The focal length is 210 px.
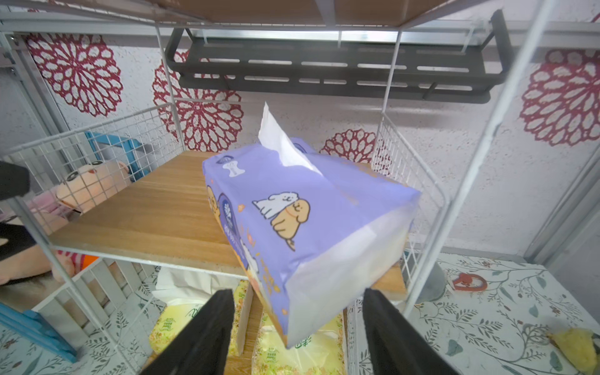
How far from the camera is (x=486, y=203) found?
0.484 meters

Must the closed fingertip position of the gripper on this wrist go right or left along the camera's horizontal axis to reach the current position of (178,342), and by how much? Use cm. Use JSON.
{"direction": "left", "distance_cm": 3.8}

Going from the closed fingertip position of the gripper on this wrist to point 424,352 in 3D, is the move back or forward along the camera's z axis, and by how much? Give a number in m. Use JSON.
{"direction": "back", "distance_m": 0.033}

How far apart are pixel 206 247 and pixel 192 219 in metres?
0.045

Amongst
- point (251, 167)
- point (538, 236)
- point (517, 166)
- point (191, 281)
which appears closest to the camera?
point (251, 167)

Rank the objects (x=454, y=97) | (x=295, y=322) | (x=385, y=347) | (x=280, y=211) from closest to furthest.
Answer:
(x=385, y=347)
(x=295, y=322)
(x=280, y=211)
(x=454, y=97)

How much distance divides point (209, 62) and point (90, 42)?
0.314 m

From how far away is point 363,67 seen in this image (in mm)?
328

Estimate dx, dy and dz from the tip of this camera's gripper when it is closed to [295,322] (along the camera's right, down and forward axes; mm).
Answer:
(-2, 14, 10)

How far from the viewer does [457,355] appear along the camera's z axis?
331mm

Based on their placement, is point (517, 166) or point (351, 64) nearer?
point (351, 64)

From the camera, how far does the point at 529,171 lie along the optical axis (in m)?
0.440

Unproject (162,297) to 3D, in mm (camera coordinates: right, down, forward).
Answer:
(-205, 161, 318)

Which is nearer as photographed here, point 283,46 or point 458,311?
point 283,46

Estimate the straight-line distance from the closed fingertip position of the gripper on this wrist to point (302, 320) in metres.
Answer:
0.021

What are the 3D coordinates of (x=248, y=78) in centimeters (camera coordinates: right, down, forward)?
(-8.0, -16.1, 34.4)

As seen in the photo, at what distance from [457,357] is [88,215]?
1.739ft

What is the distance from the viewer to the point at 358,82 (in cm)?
32.2

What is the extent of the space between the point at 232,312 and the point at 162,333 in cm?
29.8

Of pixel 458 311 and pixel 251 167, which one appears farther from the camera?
pixel 458 311

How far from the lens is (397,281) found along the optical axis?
0.482ft

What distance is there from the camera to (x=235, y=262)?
0.169 metres

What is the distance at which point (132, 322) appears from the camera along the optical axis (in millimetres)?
374

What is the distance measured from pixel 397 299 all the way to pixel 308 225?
83 mm

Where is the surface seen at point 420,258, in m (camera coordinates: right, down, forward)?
(0.073, 0.041, 0.124)

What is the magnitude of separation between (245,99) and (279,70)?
0.146 m

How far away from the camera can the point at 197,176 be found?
285 mm
